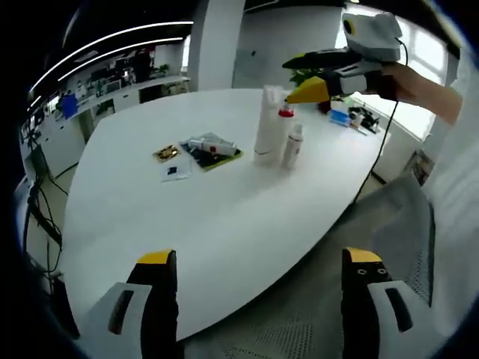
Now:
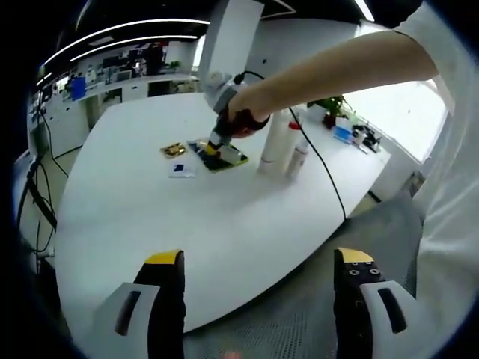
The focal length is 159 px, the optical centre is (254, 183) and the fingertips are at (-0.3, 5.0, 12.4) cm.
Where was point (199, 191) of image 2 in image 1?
[194, 191]
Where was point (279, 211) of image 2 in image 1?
[278, 203]
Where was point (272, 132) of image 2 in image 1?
[262, 122]
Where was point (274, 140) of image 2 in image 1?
[265, 130]
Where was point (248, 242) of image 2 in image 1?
[247, 239]
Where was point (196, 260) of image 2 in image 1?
[194, 260]
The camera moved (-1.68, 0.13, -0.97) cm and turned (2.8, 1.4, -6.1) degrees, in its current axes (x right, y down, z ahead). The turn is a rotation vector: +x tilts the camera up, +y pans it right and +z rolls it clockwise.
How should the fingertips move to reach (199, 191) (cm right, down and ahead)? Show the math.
Match in image 1: (194, 191)
Lens distortion: small
Corrected for the turn = (194, 191) rotated by (-2.8, -1.4, 6.1) degrees = (188, 192)
Shift in x = 188 − 199 = -11 px
Pixels from centre = 188 − 254 = -66 px
Depth = (focal length × move right − pixels from centre × move ahead) / shift = (159 × (-1.68) − (-66) × (-0.97)) / (-11) = (-267.12 − 64.02) / (-11) = -331.14 / (-11) = 30.1 cm
Right of the camera ≈ -11.0 cm
Down from the camera ≈ 1.4 cm
Offset = (right, down, depth) − fingertips = (-11.0, 1.4, 30.1) − (-0.3, 5.0, 12.4) = (-10.7, -3.6, 17.7) cm
Between the fingers? no
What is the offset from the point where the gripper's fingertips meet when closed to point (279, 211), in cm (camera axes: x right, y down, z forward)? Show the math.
Match in image 1: (278, 203)
Lens distortion: small
Corrected for the turn = (278, 203) rotated by (-2.8, -1.4, 6.1) degrees = (272, 213)
Shift in x = 272 − 279 = -7 px, too small to triangulate
Depth by eye ≈ 30.7 cm
Right of the camera = (x − centre x) × depth / focal length = (279 − 254) × 30.7 / 159 = 4.8 cm
Down from the camera = (y − centre y) × depth / focal length = (211 − 183) × 30.7 / 159 = 5.4 cm
Offset = (right, down, depth) − fingertips = (4.8, 5.4, 30.7) − (-0.3, 5.0, 12.4) = (5.1, 0.4, 18.3) cm
Between the fingers? no
